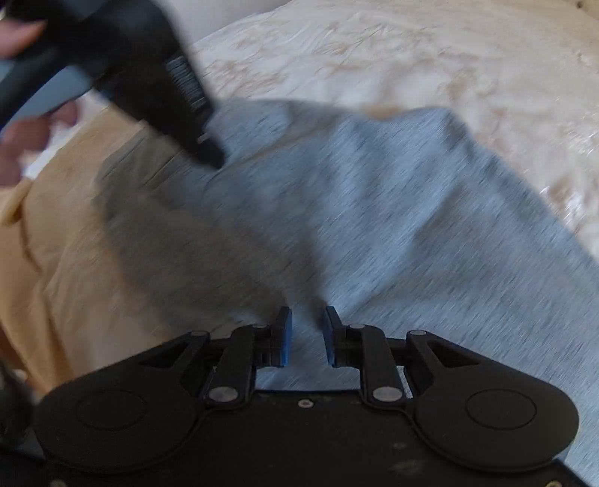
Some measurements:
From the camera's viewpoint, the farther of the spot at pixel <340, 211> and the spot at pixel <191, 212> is the spot at pixel <191, 212>.
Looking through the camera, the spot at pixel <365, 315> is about 5.1 in away.
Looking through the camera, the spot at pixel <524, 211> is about 5.5 in away.
